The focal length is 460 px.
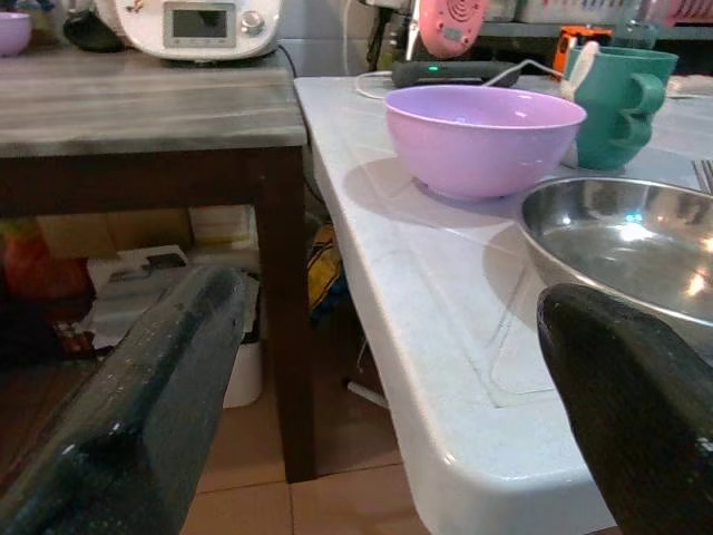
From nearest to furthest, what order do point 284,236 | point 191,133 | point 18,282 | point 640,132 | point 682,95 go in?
point 640,132
point 191,133
point 284,236
point 682,95
point 18,282

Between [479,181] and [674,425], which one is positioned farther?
[479,181]

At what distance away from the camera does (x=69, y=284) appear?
1009 millimetres

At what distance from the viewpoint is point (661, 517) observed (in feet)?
0.21

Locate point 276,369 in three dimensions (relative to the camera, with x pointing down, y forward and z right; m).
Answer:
(0.159, 0.703, -0.129)

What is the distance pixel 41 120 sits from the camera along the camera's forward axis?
471mm

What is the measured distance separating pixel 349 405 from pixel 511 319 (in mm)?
846

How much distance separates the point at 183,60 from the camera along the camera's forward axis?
747 millimetres

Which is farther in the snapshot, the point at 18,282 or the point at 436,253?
the point at 18,282

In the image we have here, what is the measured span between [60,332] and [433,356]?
1.15 meters

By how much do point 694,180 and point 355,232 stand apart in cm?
31.5

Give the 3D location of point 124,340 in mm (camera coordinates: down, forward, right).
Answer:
(11, 69, -36)

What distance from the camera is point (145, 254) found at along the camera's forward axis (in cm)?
94.8

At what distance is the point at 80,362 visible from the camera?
1.10 meters

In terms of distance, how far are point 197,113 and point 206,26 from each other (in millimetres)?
319

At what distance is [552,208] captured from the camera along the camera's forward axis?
0.28 metres

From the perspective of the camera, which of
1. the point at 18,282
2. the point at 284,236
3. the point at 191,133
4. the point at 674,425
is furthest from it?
the point at 18,282

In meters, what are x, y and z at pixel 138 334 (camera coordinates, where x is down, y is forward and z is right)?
(0.010, 0.069, -0.034)

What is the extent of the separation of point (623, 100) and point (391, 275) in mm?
239

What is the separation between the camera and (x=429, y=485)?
6.36 inches

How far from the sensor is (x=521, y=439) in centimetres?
15.7

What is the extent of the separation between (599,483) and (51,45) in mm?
1128

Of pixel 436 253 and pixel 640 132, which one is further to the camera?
pixel 640 132
